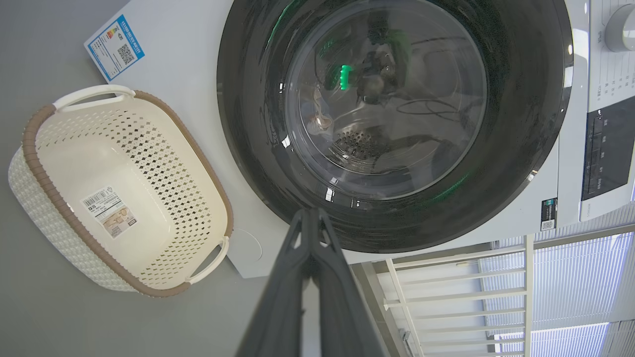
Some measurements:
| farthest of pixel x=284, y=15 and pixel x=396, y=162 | pixel x=396, y=162 |
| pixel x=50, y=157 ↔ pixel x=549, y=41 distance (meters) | 0.65 |
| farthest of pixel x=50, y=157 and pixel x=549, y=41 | pixel x=50, y=157 |
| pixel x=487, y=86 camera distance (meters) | 0.30 |
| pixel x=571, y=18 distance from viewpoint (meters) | 0.25 |
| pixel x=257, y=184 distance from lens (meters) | 0.40 |
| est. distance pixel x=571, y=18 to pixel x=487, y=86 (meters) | 0.11 |
